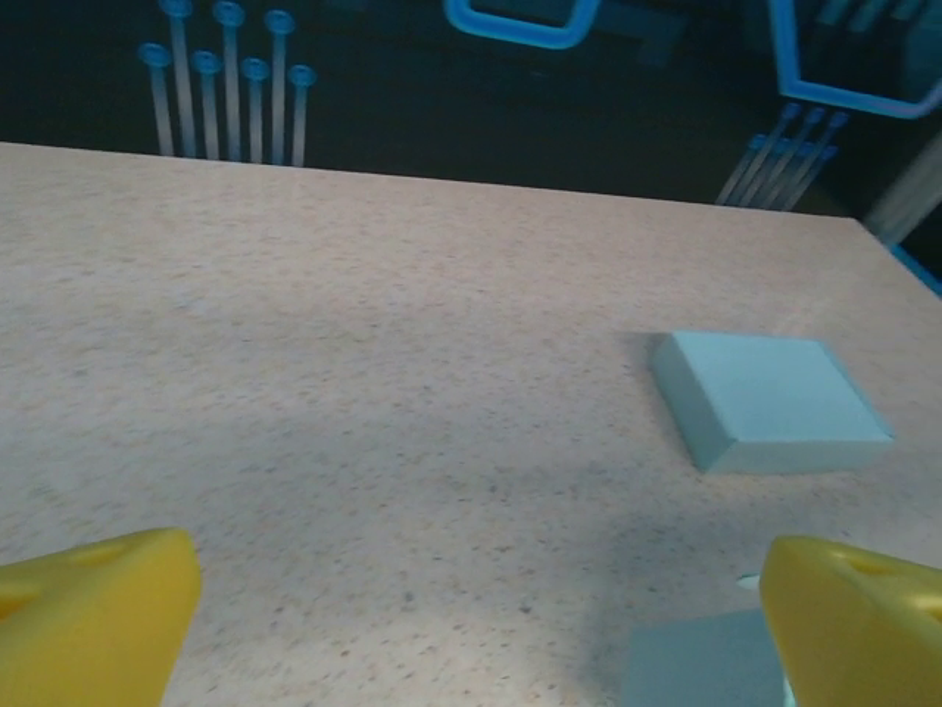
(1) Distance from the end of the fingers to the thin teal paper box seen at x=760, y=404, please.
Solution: Roughly 38.0cm.
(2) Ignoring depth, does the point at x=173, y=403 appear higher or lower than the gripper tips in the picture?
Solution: Higher.
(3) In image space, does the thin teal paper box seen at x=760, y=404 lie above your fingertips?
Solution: Yes.
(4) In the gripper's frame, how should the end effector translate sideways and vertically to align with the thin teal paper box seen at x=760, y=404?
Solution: Right by 20.2cm, then down by 14.7cm.
